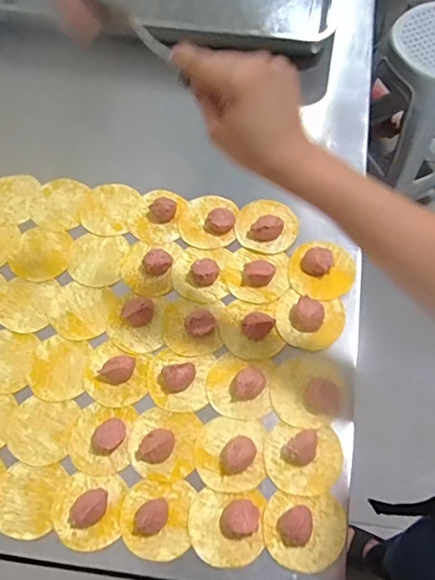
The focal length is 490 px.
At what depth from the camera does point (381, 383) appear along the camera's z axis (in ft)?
4.346

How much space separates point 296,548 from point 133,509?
17.3cm

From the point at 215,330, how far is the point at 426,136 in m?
1.041

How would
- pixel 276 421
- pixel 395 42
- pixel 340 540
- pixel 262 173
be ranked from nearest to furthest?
pixel 262 173 → pixel 340 540 → pixel 276 421 → pixel 395 42

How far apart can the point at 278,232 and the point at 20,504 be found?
43.1 centimetres

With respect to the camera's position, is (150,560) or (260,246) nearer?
(150,560)

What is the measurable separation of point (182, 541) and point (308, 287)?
0.325 metres

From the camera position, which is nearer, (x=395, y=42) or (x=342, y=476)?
(x=342, y=476)

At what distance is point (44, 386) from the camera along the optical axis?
572 millimetres

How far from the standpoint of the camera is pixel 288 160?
38.0 cm

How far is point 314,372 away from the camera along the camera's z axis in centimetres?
55.5

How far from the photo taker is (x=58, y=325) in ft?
1.999

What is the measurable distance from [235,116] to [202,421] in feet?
1.066

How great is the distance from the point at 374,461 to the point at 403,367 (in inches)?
10.54

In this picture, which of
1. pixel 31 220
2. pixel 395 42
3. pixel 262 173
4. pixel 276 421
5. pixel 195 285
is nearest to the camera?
pixel 262 173

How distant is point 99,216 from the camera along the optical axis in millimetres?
681

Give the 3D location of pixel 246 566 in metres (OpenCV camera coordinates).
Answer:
(0.029, 0.277, 0.468)

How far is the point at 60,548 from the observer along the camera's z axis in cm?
48.7

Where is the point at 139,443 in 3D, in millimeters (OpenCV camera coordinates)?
(-86, 170, 533)

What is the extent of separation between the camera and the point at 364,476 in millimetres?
1258

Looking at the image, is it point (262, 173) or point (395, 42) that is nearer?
point (262, 173)

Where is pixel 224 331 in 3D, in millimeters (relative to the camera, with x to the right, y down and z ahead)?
(9, 50, 587)

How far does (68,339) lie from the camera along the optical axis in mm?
597
